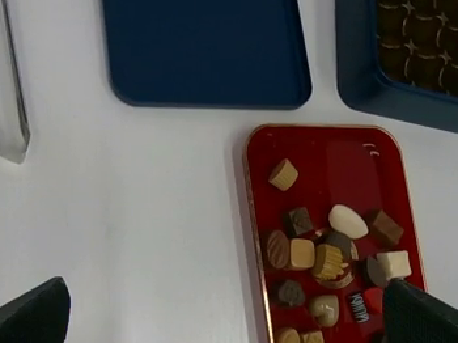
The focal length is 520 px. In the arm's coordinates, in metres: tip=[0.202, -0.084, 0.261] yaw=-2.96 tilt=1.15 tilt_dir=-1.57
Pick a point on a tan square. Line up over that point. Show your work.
Tan square: at (301, 261)
Where the gripper would land: (101, 330)
Error right in the image ≈ 0.159 m
Error up in the image ≈ 0.060 m
Image right, in the arm's axes = (cos(yaw), sin(yaw)) = (cos(-2.96), sin(-2.96)) = (-0.984, -0.181)
Image up, in the arm's axes = (-sin(yaw), cos(yaw)) = (0.181, -0.984)
Move = error right · image right + error up · image up = 0.159 · (-0.984, -0.181) + 0.060 · (0.181, -0.984) = (-0.146, -0.088) m
Goal = tip + move = (0.202, -0.084) + (-0.146, -0.088) = (0.056, -0.172) m
Length of the move = √((-0.146)² + (-0.088)²) = 0.170 m
Lined up already (within 0.02 m)? 0.170 ≥ 0.02, so no
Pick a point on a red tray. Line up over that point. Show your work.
Red tray: at (350, 166)
Where the gripper would land: (101, 330)
Error right in the image ≈ 0.221 m
Error up in the image ≈ 0.157 m
Image right, in the arm's axes = (cos(yaw), sin(yaw)) = (cos(-2.96), sin(-2.96)) = (-0.984, -0.181)
Image up, in the arm's axes = (-sin(yaw), cos(yaw)) = (0.181, -0.984)
Move = error right · image right + error up · image up = 0.221 · (-0.984, -0.181) + 0.157 · (0.181, -0.984) = (-0.189, -0.194) m
Goal = tip + move = (0.202, -0.084) + (-0.189, -0.194) = (0.013, -0.278) m
Length of the move = √((-0.189)² + (-0.194)²) = 0.271 m
Lined up already (within 0.02 m)? 0.271 ≥ 0.02, so no
